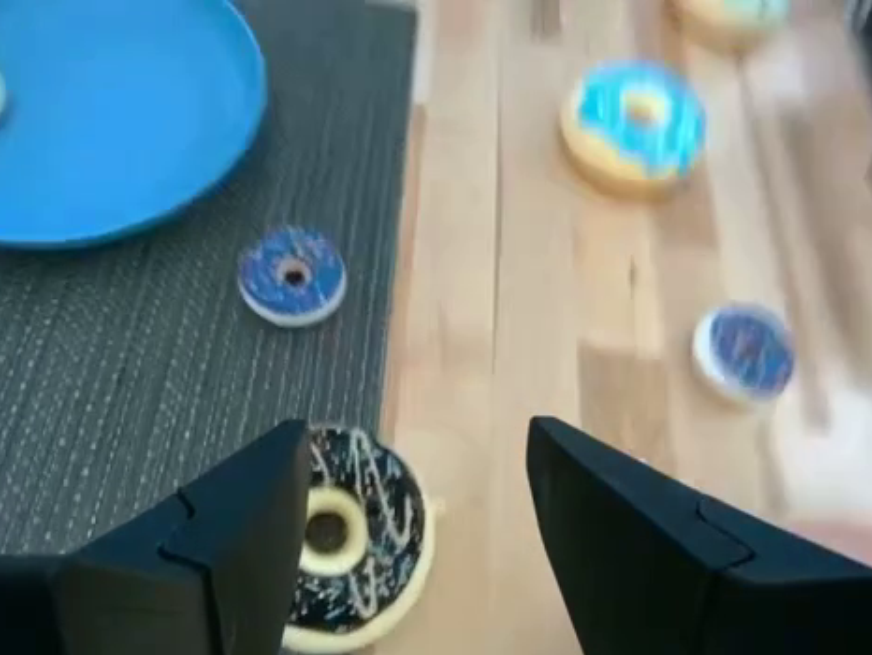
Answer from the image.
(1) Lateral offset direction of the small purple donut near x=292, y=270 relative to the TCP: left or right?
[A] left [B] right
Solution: [A]
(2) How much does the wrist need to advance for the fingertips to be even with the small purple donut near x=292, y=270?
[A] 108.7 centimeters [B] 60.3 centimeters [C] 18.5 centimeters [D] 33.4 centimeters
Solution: [C]
